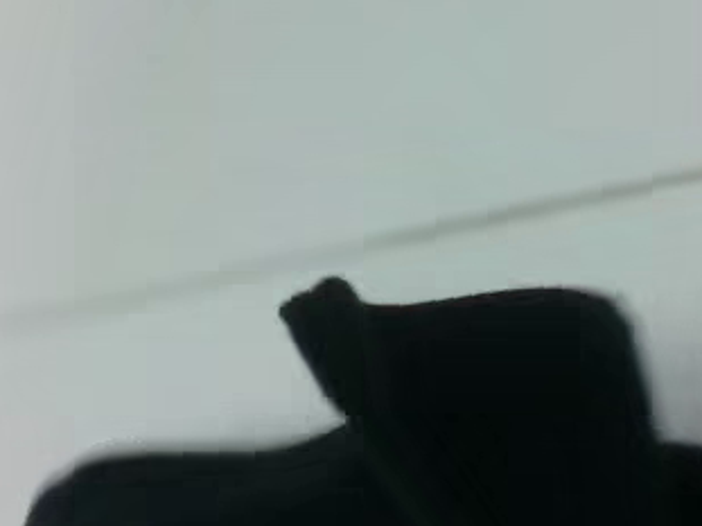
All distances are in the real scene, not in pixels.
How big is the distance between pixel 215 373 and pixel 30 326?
86mm

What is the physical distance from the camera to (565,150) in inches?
14.32

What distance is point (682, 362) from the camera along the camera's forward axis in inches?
12.01

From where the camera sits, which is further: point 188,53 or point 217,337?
point 188,53

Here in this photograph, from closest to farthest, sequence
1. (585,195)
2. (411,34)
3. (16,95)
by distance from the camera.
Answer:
1. (585,195)
2. (411,34)
3. (16,95)

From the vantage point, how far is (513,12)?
0.410 metres

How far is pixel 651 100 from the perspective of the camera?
0.359 metres

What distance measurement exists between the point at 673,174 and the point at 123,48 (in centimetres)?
24.4

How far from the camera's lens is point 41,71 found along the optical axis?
0.530 m

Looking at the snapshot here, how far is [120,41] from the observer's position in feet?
1.687

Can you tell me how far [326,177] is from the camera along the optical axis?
40.7 centimetres

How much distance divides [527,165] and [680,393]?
0.297ft

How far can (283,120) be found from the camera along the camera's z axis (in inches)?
17.10

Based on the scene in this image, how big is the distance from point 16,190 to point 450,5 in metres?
0.170

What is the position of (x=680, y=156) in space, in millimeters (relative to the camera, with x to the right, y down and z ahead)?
(83, -27, 343)

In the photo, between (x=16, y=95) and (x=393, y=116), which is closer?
(x=393, y=116)

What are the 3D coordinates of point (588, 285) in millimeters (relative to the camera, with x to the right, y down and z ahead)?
(58, 5, 332)

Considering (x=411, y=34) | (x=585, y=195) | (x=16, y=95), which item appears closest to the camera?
(x=585, y=195)

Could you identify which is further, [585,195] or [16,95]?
[16,95]

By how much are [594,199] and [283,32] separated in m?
0.157

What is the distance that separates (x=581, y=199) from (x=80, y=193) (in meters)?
0.191

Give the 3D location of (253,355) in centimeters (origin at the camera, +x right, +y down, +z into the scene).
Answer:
(-2.7, 2.5, 37.6)

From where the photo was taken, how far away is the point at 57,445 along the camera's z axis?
395 mm
